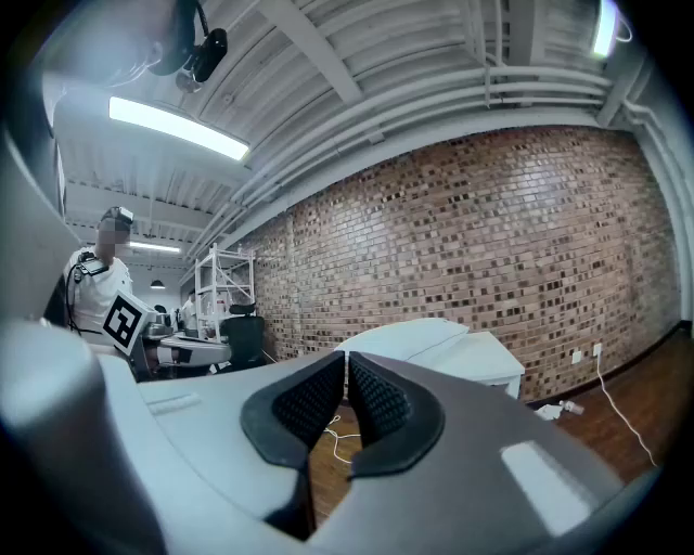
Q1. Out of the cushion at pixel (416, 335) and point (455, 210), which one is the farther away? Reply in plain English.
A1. Of the cushion at pixel (416, 335) and point (455, 210), the camera is farther from point (455, 210).

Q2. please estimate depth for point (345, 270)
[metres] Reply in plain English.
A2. From the lens, point (345, 270) is about 1.53 metres away.

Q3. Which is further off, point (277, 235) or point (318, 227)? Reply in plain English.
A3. Between point (318, 227) and point (277, 235), the one that lies farther from the camera is point (277, 235).

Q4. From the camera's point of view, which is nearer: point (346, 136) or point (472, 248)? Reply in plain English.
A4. Weighing point (346, 136) against point (472, 248) for camera distance, the nearer is point (472, 248).

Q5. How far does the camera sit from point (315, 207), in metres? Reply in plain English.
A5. The distance between the camera and point (315, 207) comes out to 1.79 metres.

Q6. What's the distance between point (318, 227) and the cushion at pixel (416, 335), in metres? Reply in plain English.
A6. The distance from point (318, 227) to the cushion at pixel (416, 335) is 1.44 metres.

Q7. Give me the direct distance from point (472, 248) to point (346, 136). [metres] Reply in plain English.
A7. Point (472, 248) and point (346, 136) sit about 1.42 metres from each other.

